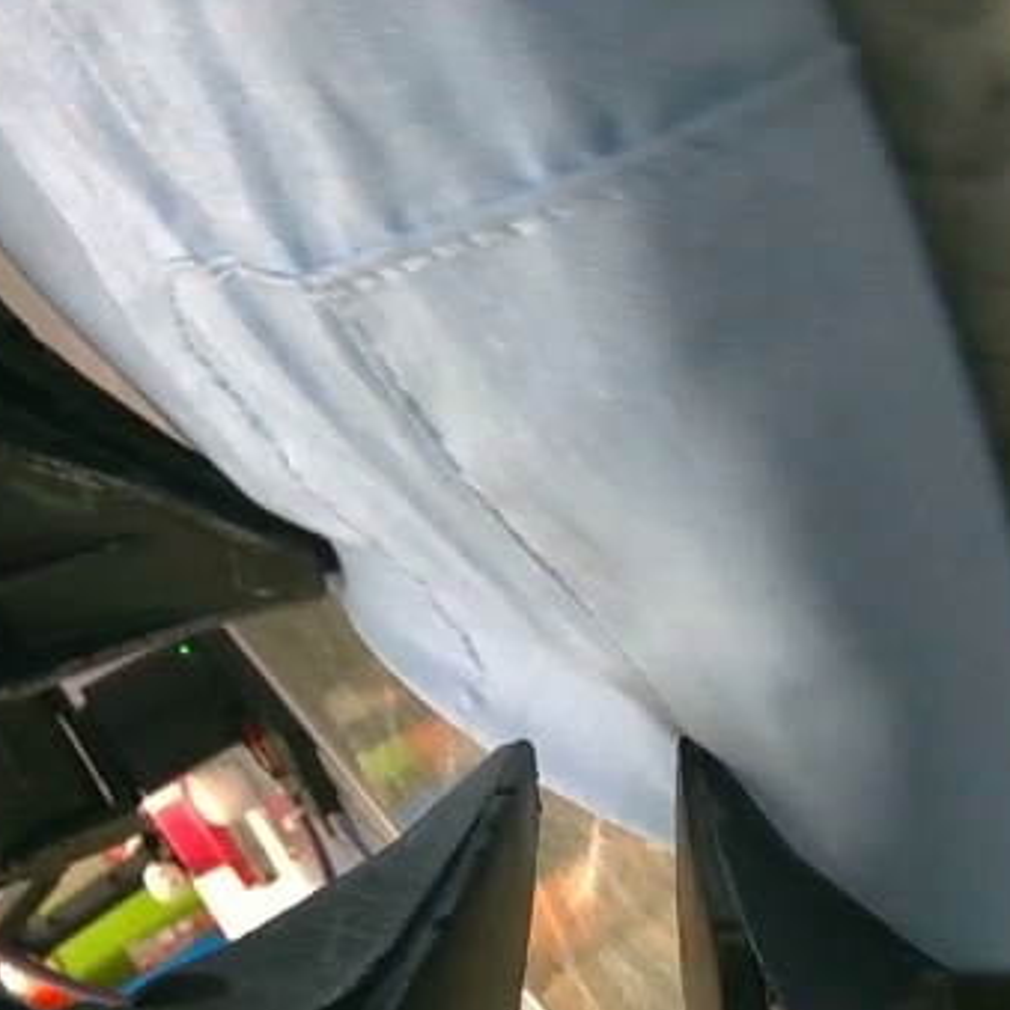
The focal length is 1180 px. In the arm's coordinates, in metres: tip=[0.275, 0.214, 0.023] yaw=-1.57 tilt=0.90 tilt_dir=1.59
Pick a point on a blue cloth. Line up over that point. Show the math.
Blue cloth: pixel (493, 227)
Where the gripper would land: (660, 732)
Gap right in the picture ≈ -0.008 m
Gap up in the picture ≈ 0.074 m
Picture right, in the arm's axes = (cos(yaw), sin(yaw)) = (cos(-1.57), sin(-1.57)) = (0.001, -1.000)
Picture up, in the arm's axes = (-sin(yaw), cos(yaw)) = (1.000, 0.001)
Move = gap right · picture right + gap up · picture up = -0.008 · (0.001, -1.000) + 0.074 · (1.000, 0.001) = (0.074, 0.008) m
Target = tip + move = (0.275, 0.214) + (0.074, 0.008) = (0.349, 0.222) m
Distance to move = √(0.074² + 0.008²) = 0.074 m
Already lined up (within 0.02 m)? 0.074 ≥ 0.02, so no
